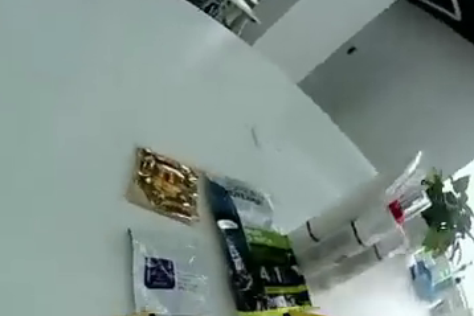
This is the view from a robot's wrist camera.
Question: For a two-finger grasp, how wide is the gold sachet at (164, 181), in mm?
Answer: Approximately 62 mm.

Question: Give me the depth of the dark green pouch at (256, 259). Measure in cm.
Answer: About 25.3 cm.

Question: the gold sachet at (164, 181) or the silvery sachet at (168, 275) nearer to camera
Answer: Closer: the silvery sachet

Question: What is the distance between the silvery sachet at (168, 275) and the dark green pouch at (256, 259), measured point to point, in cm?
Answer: Around 9.5 cm.

